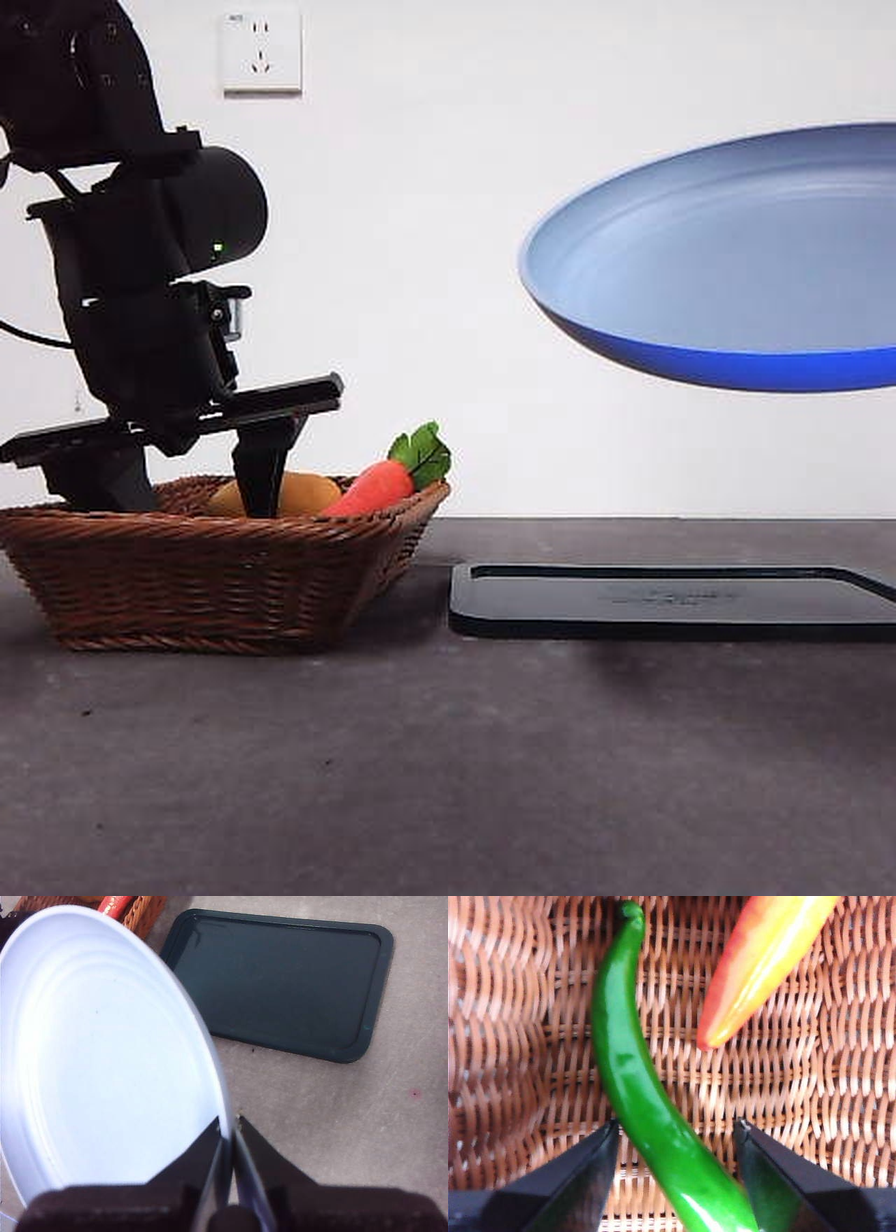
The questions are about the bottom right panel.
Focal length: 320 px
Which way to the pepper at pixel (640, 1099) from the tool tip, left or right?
left
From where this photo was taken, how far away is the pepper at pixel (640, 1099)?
11.8 centimeters
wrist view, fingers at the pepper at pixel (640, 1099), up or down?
up
